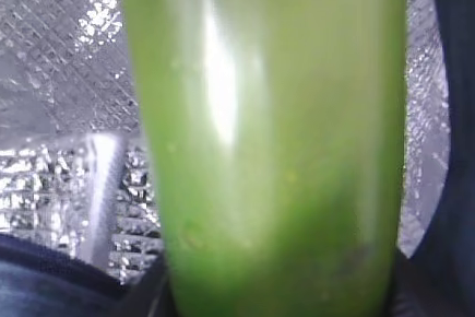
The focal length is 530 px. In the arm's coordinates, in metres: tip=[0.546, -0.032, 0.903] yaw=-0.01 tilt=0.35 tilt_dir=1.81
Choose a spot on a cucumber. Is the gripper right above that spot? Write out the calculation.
Cucumber: at (266, 32)
Going straight down, the gripper lands at: (280, 278)
Error right in the image ≈ 0.002 m
Error up in the image ≈ 0.047 m
Image right, in the arm's axes = (cos(yaw), sin(yaw)) = (cos(-0.01), sin(-0.01)) = (1.000, -0.010)
Image up, in the arm's axes = (-sin(yaw), cos(yaw)) = (0.010, 1.000)
Move = error right × image right + error up × image up = 0.002 × (1.000, -0.010) + 0.047 × (0.010, 1.000) = (0.002, 0.047) m
Target = tip + move = (0.546, -0.032) + (0.002, 0.047) = (0.548, 0.015) m
Length of the move = √(0.002² + 0.047²) = 0.047 m
Lined up (within 0.02 m)? 0.047 ≥ 0.02, so no
